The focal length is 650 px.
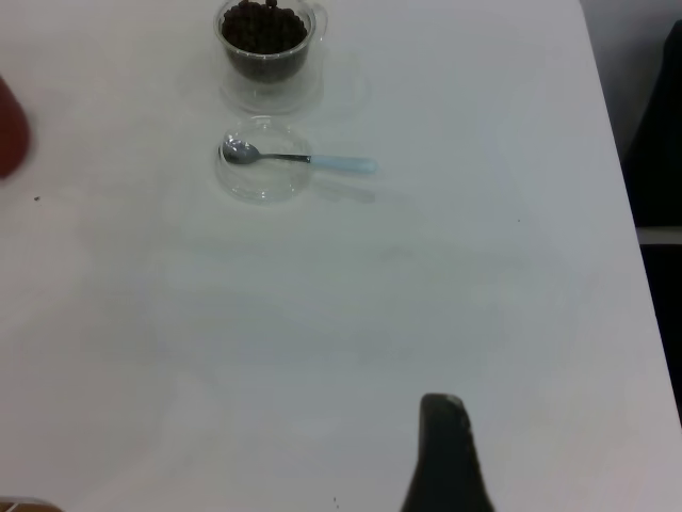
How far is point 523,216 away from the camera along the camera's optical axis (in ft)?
1.852

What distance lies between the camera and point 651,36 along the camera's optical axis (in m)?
0.852

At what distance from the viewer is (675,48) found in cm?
77.8

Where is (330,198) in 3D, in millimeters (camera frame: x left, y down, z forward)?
(4, -55, 566)

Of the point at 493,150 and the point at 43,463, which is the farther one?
the point at 493,150

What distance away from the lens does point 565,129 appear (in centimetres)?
61.8

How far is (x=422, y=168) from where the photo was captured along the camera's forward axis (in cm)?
58.8

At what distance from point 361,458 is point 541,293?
0.653 ft

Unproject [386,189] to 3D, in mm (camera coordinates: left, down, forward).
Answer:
(-45, -65, 574)

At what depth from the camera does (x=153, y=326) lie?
497 millimetres

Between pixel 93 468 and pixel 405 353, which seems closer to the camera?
pixel 93 468

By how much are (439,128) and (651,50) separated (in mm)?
440

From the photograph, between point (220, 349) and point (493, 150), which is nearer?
point (220, 349)

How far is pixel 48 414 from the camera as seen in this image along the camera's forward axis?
45.9 cm

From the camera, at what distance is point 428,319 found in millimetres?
509

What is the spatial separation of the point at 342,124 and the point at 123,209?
0.214m

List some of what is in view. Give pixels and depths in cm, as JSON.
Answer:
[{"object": "spoon", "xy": [304, 160], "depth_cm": 58.3}]

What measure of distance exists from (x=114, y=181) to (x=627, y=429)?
0.454 metres
